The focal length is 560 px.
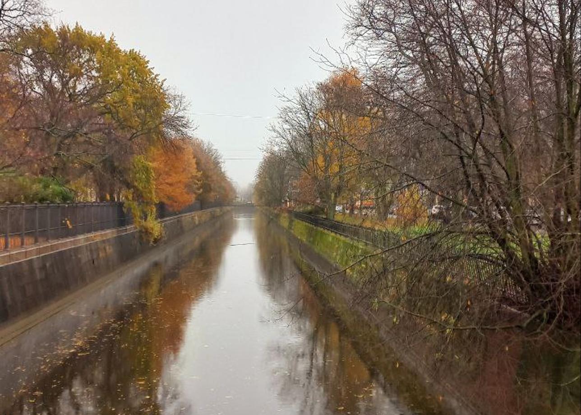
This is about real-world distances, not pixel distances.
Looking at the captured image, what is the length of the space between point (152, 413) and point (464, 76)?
6.51 meters

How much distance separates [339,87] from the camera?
977 inches

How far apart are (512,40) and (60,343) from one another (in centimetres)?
1101

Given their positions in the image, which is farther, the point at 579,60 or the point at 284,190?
the point at 284,190

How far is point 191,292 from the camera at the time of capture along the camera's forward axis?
20.1m

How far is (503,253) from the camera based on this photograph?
778 cm

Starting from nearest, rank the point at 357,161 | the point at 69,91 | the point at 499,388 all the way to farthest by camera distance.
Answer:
the point at 499,388, the point at 357,161, the point at 69,91

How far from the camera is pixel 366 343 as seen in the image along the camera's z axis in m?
12.5

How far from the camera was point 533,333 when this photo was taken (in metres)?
6.61

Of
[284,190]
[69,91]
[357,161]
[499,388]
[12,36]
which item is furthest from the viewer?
[284,190]

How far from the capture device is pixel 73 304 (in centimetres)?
1756

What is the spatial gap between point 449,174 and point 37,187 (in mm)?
17878

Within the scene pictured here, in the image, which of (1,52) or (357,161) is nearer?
(357,161)

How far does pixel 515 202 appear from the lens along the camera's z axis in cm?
711

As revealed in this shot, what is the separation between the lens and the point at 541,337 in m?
6.44

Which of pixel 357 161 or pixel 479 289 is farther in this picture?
pixel 357 161

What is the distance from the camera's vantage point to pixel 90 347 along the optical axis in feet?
40.1

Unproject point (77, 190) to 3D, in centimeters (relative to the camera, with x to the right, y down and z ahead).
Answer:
(-1072, -88, 2808)

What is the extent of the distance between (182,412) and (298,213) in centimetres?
4100

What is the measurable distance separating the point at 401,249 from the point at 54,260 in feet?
41.2

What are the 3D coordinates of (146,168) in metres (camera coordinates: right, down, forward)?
(-8.00, -2.15, 31.03)

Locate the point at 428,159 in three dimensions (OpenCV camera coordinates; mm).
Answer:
(2068, -728, 8359)

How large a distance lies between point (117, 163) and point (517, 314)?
25.3 m
